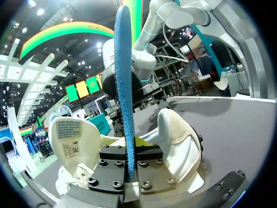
Which is further off, point (70, 106) or point (166, 75)?
(A) point (70, 106)
(B) point (166, 75)
A
Need to know if point (192, 71) is further from the camera than point (74, 109).
(A) No
(B) Yes
A
Measured from the camera, is point (196, 51) farther than point (92, 148)?
(A) Yes
(B) No
A
